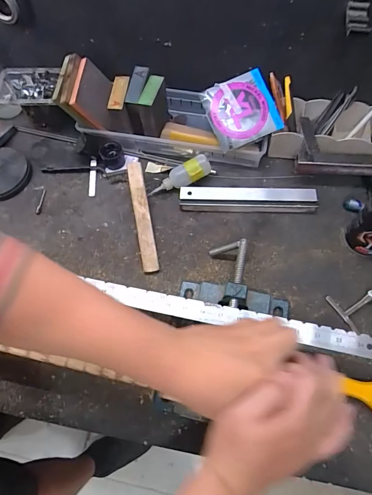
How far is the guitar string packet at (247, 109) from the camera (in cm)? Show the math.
Edges: (227, 80), (255, 141)
Actual span ≈ 11.4 cm
Span in pixels = √((255 − 227)² + (141 − 80)²) = 67 px
Focal length ≈ 330 px
Depth = focal length × actual span ÷ span in pixels = 330 × 11.4 ÷ 67 = 56.1 cm
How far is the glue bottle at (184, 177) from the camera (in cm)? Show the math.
Edges: (148, 195), (209, 162)
Actual span ≈ 12.2 cm
Span in pixels = √((209 − 148)² + (195 − 162)²) = 69 px
Depth = focal length × actual span ÷ span in pixels = 330 × 12.2 ÷ 69 = 58.3 cm
